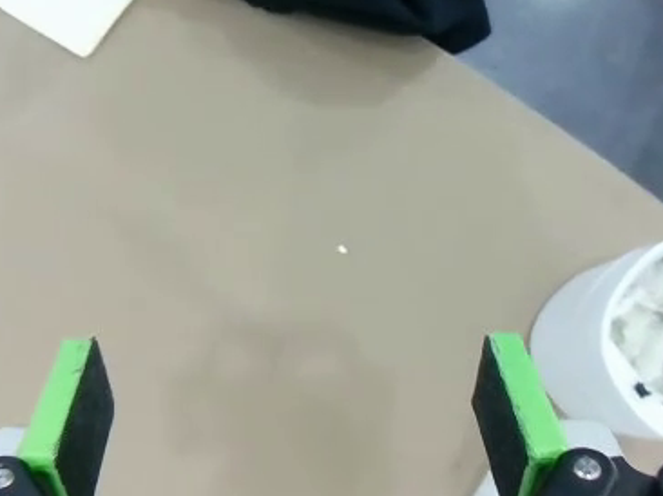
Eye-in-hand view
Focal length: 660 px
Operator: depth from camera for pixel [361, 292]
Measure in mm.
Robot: About 537 millimeters
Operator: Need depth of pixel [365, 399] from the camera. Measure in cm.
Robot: About 52.1 centimeters
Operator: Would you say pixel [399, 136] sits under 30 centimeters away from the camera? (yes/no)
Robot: No
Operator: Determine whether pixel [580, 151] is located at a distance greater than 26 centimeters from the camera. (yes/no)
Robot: Yes
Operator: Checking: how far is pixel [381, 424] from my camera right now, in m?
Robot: About 0.518 meters
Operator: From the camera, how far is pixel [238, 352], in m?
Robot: About 0.521 meters
